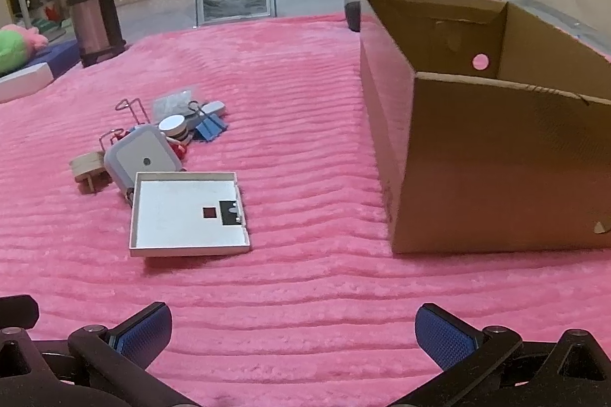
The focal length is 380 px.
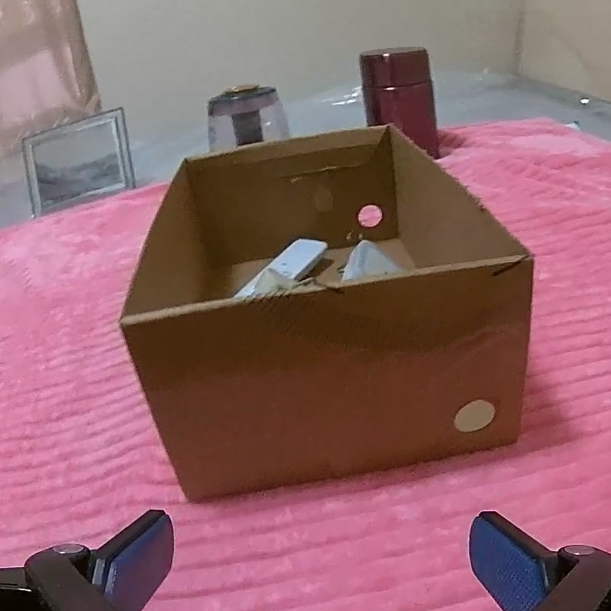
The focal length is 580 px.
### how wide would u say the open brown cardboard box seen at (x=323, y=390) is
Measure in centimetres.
20.9

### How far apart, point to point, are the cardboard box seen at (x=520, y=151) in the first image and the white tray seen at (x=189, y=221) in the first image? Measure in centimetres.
23.7

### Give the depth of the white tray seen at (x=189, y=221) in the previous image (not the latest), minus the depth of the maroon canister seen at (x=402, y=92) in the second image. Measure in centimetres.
-50.1

